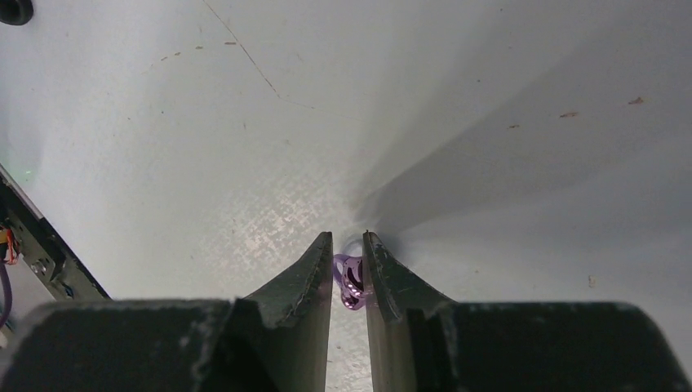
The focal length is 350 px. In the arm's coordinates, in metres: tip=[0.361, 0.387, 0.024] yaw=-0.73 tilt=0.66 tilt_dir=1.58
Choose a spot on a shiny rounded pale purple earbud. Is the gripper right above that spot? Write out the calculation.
Shiny rounded pale purple earbud: at (347, 277)
Spot straight below the gripper: (356, 229)
Error right in the image: about -0.003 m
Error up in the image: about -0.024 m
Image right, in the arm's axes = (cos(yaw), sin(yaw)) = (cos(-0.73), sin(-0.73)) = (0.745, -0.667)
Image up, in the arm's axes = (-sin(yaw), cos(yaw)) = (0.667, 0.745)
Move = error right * image right + error up * image up = -0.003 * (0.745, -0.667) + (-0.024) * (0.667, 0.745) = (-0.018, -0.016) m
Target = tip + move = (0.361, 0.387) + (-0.018, -0.016) = (0.343, 0.371) m
Length of the move = sqrt((-0.018)^2 + (-0.016)^2) = 0.024 m
Lined up (within 0.02 m)? 0.024 >= 0.02, so no
